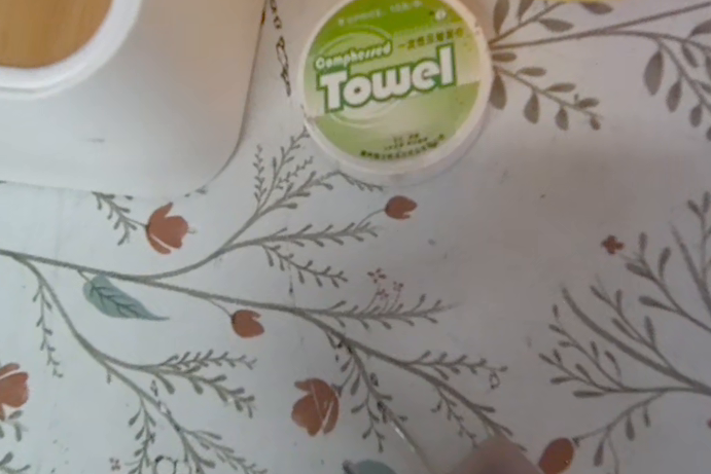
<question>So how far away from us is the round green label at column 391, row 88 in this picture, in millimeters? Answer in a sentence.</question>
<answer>In this image, the depth of the round green label at column 391, row 88 is roughly 161 millimeters.</answer>
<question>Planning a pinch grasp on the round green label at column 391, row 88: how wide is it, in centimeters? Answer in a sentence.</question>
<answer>The physical width of the round green label at column 391, row 88 comes out to 4.1 centimeters.</answer>
